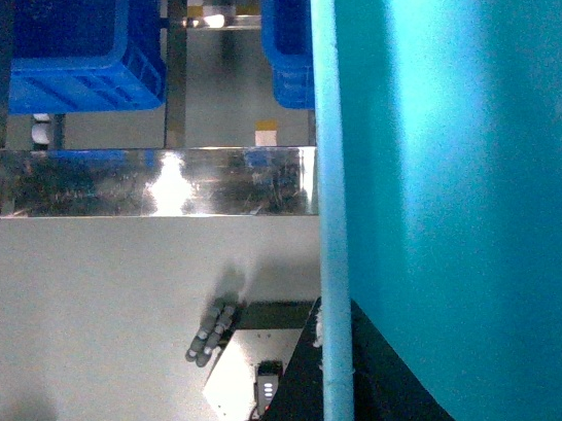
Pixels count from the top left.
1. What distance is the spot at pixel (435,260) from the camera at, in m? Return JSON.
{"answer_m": 0.159}
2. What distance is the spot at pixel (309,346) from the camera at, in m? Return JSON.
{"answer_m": 0.076}
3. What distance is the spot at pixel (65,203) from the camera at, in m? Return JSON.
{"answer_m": 0.227}
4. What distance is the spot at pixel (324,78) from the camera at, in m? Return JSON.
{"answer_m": 0.071}
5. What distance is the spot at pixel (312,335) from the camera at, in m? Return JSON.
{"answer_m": 0.078}
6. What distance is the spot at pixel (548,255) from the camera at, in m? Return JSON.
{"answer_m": 0.161}
